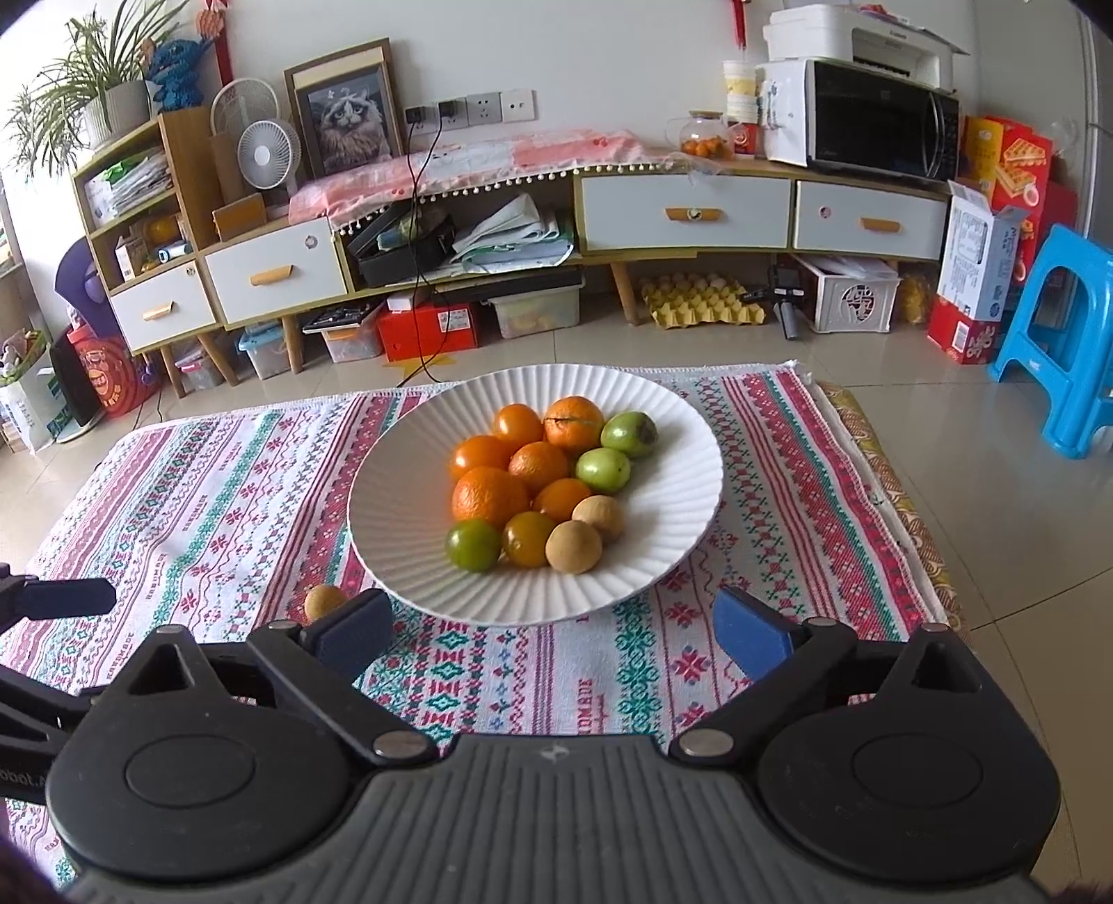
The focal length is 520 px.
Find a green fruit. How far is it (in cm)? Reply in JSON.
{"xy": [473, 544], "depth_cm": 25.1}
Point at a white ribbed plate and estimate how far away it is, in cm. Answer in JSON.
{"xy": [400, 510], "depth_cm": 29.4}
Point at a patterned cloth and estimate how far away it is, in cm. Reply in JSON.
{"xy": [210, 522], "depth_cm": 34.0}
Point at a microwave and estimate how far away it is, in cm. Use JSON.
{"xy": [828, 114], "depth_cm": 78.6}
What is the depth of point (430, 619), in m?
0.27
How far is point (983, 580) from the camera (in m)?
0.57
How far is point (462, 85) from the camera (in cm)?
102.4
